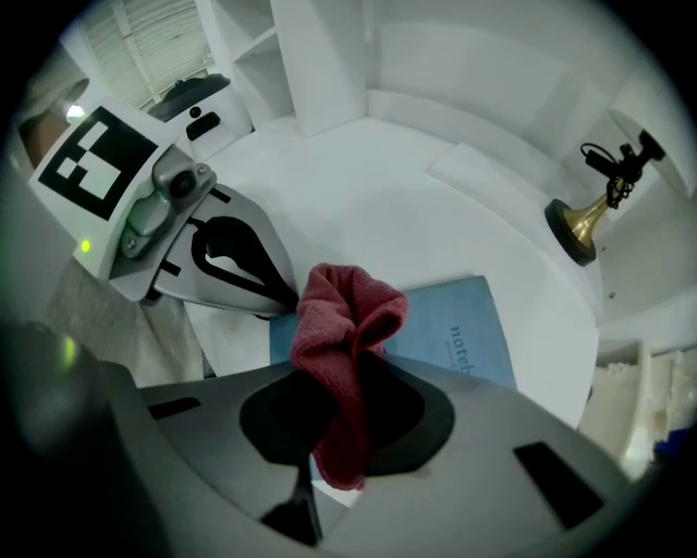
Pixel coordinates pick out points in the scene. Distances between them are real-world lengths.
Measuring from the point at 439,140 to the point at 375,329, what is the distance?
16.72 inches

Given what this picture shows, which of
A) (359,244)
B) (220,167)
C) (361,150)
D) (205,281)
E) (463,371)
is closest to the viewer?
(205,281)

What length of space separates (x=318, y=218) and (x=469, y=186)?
0.766 ft

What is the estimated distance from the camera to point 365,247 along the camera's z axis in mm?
171

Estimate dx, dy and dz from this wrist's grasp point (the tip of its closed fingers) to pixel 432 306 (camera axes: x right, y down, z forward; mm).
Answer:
(77, -25, 27)

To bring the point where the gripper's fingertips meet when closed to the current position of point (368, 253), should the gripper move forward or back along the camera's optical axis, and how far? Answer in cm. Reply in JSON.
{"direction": "forward", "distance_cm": 6.1}

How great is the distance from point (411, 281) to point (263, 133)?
22.37 inches

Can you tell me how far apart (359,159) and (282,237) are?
0.621 feet

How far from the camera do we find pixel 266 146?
308 mm

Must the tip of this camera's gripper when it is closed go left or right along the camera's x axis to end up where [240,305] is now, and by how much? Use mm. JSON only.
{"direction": "left", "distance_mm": 72}

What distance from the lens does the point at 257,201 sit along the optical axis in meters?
0.218

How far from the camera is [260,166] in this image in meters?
0.267

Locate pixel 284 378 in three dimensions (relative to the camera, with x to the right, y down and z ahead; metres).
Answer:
(-0.029, 0.044, 0.060)

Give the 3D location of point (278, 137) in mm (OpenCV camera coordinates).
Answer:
(-188, -347, 323)

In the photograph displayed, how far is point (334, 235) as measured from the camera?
0.588 ft

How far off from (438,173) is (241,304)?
0.300 meters

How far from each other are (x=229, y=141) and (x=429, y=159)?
34.25 inches

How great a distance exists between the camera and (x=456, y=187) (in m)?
0.206

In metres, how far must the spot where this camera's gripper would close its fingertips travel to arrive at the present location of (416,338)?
0.061

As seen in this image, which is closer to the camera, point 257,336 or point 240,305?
point 240,305

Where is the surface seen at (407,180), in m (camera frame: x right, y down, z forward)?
(0.082, -0.140, 0.216)

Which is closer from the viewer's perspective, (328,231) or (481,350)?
(481,350)

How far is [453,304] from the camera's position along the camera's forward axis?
0.433 ft

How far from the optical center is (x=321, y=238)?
179 millimetres

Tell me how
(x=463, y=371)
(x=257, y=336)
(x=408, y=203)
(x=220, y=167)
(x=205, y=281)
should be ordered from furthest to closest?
(x=220, y=167) → (x=408, y=203) → (x=257, y=336) → (x=463, y=371) → (x=205, y=281)

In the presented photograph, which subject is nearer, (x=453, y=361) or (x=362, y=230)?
(x=453, y=361)

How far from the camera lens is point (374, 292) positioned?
0.104 meters
